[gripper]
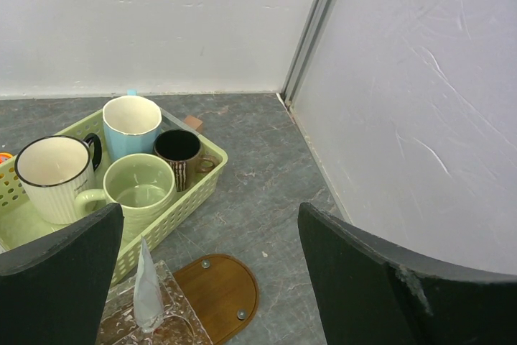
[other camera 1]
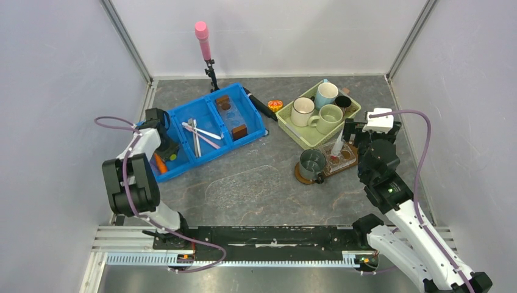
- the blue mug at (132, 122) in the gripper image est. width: 8.5 cm
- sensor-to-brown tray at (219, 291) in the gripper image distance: 38.6 cm
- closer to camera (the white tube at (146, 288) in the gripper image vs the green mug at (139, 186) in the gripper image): The white tube
